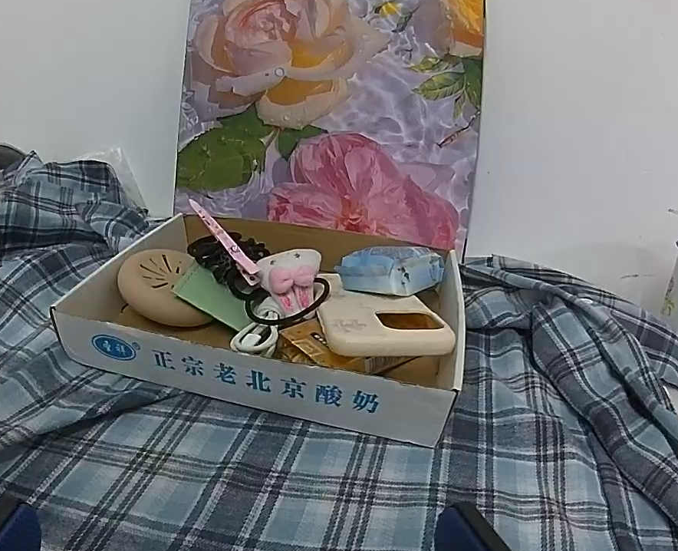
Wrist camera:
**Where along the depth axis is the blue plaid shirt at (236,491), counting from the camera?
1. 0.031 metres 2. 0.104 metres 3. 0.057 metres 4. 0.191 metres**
4. 0.191 metres

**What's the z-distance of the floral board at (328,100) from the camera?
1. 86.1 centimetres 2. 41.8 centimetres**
2. 41.8 centimetres

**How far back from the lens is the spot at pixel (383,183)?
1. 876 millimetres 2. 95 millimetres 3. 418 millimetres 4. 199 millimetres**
3. 418 millimetres

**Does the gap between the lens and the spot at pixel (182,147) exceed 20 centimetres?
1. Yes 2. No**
1. Yes

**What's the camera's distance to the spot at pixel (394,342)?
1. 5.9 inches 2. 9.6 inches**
2. 9.6 inches

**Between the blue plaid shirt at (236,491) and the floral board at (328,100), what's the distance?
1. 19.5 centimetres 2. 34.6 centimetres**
2. 34.6 centimetres

